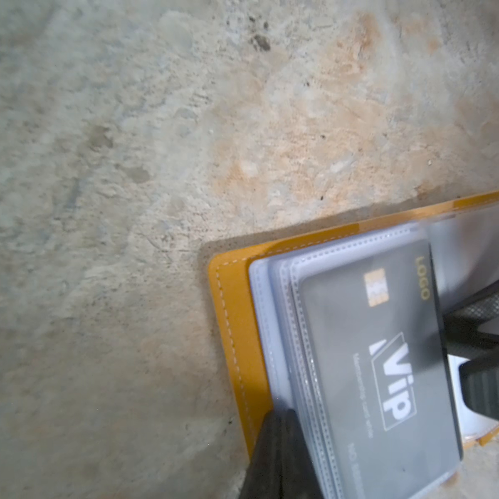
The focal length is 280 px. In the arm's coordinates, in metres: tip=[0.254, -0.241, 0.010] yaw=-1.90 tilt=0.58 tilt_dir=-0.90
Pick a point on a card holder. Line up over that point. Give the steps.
Card holder: at (235, 329)
Spot straight below the gripper: (270, 417)
Gap right in the picture: about -0.014 m
Gap up in the picture: about 0.032 m
Picture right, in the arm's axes = (cos(yaw), sin(yaw)) = (cos(-1.90), sin(-1.90)) = (-0.323, -0.946)
Picture up, in the arm's axes = (-sin(yaw), cos(yaw)) = (0.946, -0.323)
Move = gap right * picture right + gap up * picture up = -0.014 * (-0.323, -0.946) + 0.032 * (0.946, -0.323) = (0.035, 0.003) m
Goal = tip + move = (0.254, -0.241) + (0.035, 0.003) = (0.289, -0.238) m
Length of the move = sqrt(0.035^2 + 0.003^2) = 0.035 m
Lined up before the move (within 0.02 m)? 0.035 >= 0.02, so no
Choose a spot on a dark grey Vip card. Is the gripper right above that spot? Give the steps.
Dark grey Vip card: at (382, 367)
Spot straight below the gripper: (270, 417)
Gap right in the picture: about 0.035 m
Gap up in the picture: about 0.018 m
Picture right, in the arm's axes = (cos(yaw), sin(yaw)) = (cos(-1.90), sin(-1.90)) = (-0.323, -0.946)
Picture up, in the arm's axes = (-sin(yaw), cos(yaw)) = (0.946, -0.323)
Move = gap right * picture right + gap up * picture up = 0.035 * (-0.323, -0.946) + 0.018 * (0.946, -0.323) = (0.006, -0.039) m
Goal = tip + move = (0.254, -0.241) + (0.006, -0.039) = (0.260, -0.280) m
Length of the move = sqrt(0.006^2 + (-0.039)^2) = 0.039 m
Lined up (within 0.02 m)? 0.039 >= 0.02, so no
